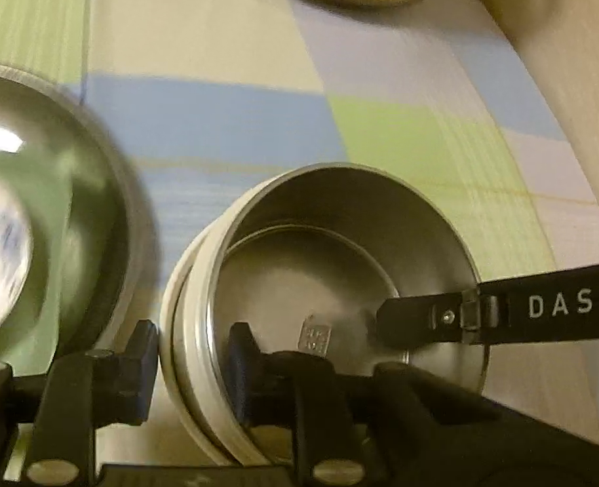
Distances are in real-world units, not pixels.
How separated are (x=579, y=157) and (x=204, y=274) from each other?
1.576 ft

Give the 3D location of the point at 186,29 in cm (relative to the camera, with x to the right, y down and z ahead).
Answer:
(-7.9, -15.9, 33.1)

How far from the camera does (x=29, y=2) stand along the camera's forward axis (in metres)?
0.293

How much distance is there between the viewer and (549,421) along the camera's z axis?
0.292m

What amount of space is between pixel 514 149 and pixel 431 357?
29.1 centimetres

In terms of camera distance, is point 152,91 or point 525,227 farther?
point 525,227

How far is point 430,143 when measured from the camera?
36.6cm

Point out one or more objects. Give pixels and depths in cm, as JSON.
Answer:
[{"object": "white-sided steel bowl", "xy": [341, 246], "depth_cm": 20.5}]

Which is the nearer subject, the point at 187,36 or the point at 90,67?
the point at 90,67

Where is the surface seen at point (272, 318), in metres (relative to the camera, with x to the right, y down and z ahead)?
(-0.010, 0.030, 0.192)

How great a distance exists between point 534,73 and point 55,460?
593 mm

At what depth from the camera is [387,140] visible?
0.349 metres

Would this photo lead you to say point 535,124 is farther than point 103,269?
Yes

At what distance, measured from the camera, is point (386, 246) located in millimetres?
201

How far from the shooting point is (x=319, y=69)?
0.360 m

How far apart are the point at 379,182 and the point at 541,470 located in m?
0.132

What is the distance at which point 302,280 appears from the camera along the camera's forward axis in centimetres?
20.1

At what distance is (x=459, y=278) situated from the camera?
18.8 centimetres
